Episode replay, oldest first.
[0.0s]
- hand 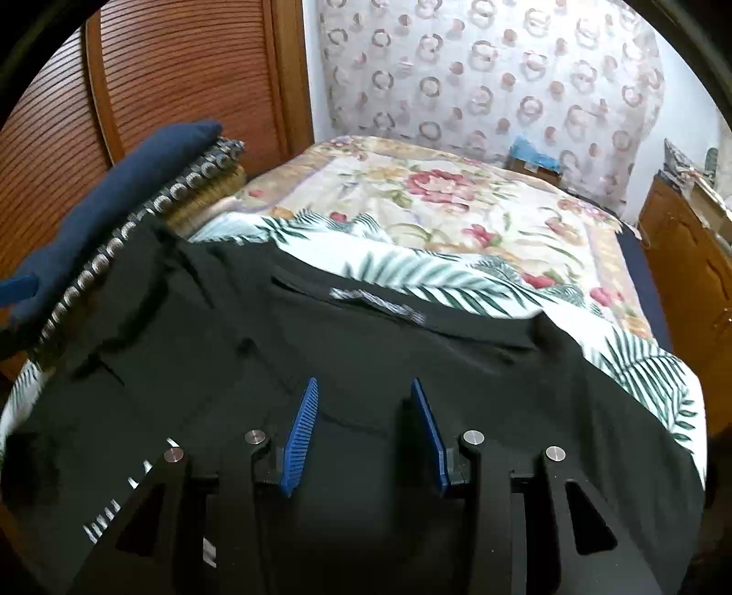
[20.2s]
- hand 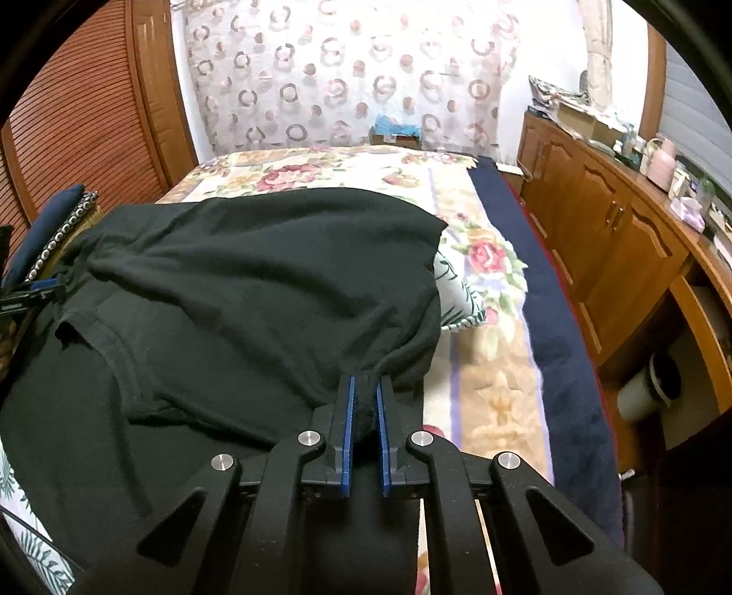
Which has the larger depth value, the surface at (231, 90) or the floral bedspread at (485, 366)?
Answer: Between the floral bedspread at (485, 366) and the surface at (231, 90), the one that lies farther from the camera is the surface at (231, 90).
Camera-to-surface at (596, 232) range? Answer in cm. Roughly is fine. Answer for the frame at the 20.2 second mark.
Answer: In camera coordinates, the surface at (596, 232) has a depth of 84 centimetres.
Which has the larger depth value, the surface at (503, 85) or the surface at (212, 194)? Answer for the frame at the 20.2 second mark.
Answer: Of the surface at (503, 85) and the surface at (212, 194), the more remote from the camera is the surface at (503, 85).
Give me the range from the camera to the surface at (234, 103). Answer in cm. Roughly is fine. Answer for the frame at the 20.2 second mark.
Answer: The surface at (234, 103) lies at roughly 145 centimetres from the camera.
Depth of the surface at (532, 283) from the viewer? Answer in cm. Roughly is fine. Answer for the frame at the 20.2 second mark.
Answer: The camera is separated from the surface at (532, 283) by 58 centimetres.
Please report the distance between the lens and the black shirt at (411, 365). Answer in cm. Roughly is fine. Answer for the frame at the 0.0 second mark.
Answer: From where the picture was taken, the black shirt at (411, 365) is about 16 centimetres away.
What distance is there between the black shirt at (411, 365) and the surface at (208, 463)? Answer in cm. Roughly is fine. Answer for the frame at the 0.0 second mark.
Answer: The real-world distance between the black shirt at (411, 365) and the surface at (208, 463) is approximately 12 centimetres.
